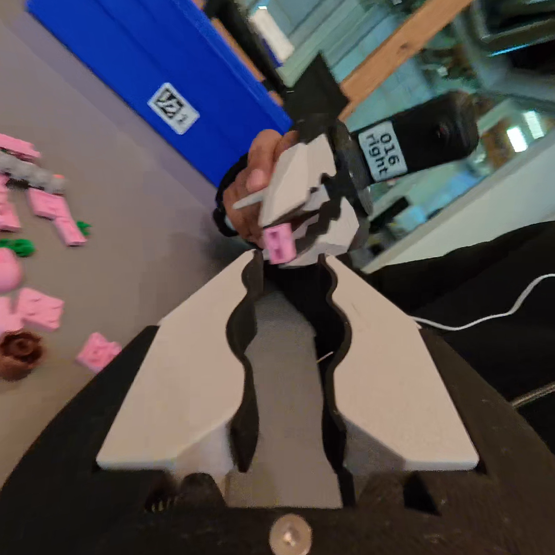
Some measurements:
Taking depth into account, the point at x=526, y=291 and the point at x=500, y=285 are 2.4 centimetres apart.
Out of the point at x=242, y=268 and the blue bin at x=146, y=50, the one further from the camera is the blue bin at x=146, y=50.
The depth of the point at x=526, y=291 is 31.1 centimetres.
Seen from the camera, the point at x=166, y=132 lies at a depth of 39.3 centimetres.
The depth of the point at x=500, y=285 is 33.2 centimetres.
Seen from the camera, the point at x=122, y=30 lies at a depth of 33.8 centimetres.
